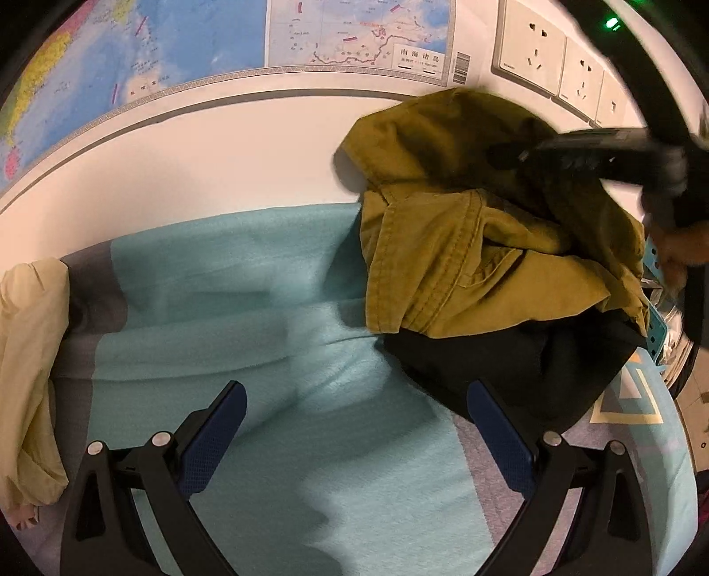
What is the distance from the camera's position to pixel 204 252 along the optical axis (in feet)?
0.674

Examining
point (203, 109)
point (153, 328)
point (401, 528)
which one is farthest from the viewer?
point (153, 328)

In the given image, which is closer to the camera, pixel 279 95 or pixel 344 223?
pixel 279 95

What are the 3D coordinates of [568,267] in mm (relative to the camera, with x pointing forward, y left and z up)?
(136, -139, 26)

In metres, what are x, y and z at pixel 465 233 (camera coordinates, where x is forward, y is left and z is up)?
(0.131, -0.058, 0.039)

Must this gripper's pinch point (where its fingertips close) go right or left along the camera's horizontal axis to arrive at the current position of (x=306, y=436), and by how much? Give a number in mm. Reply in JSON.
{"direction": "left", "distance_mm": 27}

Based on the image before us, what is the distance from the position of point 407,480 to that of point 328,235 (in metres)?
0.193

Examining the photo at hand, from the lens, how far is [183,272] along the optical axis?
0.683ft

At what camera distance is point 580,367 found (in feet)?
0.503

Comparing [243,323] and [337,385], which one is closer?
[337,385]

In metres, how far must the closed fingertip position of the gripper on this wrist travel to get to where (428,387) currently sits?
0.053

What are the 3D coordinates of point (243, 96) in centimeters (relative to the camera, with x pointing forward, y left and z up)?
(13.9, 8.1, 15.2)

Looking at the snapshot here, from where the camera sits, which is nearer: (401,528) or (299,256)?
(401,528)

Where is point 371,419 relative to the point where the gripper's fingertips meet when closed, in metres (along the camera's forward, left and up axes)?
(0.018, -0.009, -0.031)

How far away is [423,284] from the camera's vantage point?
0.135m

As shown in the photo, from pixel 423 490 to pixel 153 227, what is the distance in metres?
0.291

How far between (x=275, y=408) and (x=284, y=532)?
7.4cm

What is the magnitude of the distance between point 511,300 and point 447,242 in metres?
0.051

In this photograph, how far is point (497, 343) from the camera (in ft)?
0.495

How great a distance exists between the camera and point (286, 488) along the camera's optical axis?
0.387 ft

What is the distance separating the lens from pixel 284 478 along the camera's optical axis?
12.1 centimetres

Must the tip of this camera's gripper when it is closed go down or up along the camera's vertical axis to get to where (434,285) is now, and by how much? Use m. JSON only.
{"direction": "up", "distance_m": 0.046}

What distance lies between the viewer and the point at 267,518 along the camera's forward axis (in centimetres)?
10.5

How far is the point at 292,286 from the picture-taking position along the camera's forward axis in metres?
0.216

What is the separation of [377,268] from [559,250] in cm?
12.4

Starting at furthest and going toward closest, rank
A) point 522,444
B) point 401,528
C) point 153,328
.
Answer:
point 153,328 > point 401,528 > point 522,444

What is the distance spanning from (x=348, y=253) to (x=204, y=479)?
7.98 inches
